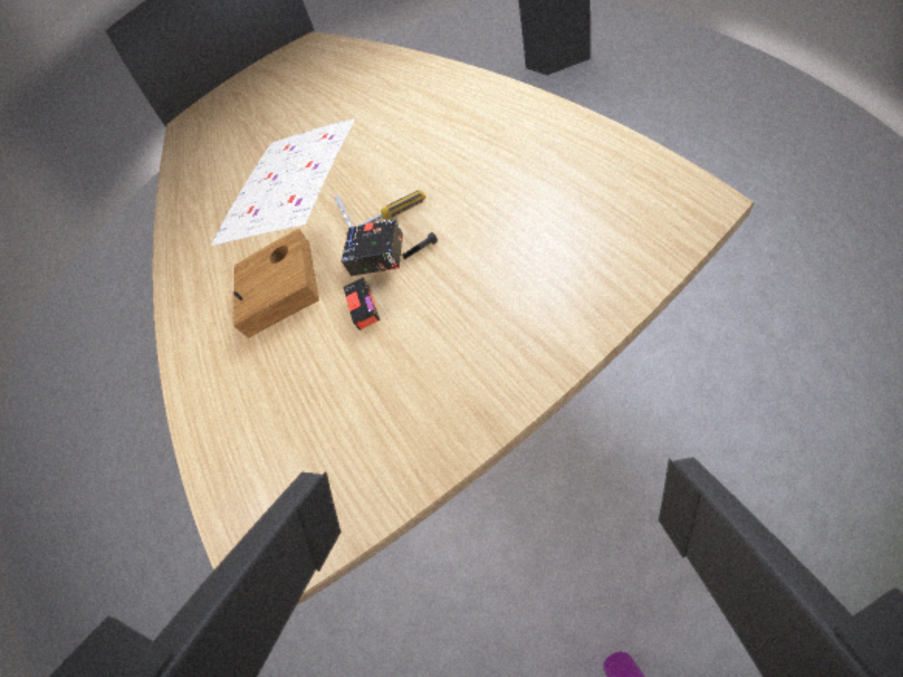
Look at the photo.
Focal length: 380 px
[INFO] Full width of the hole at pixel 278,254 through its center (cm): 3cm
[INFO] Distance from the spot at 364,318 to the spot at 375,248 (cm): 8cm
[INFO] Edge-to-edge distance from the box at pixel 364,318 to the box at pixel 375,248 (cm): 2cm
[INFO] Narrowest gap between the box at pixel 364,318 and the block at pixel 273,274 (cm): 4cm
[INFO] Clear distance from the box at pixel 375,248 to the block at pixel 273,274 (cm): 5cm
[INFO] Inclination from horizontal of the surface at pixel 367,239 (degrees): 0 deg
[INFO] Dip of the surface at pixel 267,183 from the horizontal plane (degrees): 0 deg
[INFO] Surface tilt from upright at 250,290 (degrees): 89 deg
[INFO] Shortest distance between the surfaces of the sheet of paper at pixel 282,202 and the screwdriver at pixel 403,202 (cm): 9cm
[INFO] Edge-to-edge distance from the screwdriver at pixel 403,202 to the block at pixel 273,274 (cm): 6cm
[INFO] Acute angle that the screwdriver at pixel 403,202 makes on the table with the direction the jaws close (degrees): 27 deg
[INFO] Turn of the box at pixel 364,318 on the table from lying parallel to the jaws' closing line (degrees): 67 deg
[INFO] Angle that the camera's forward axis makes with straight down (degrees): 31 deg
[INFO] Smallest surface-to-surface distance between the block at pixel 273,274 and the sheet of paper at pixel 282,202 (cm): 5cm
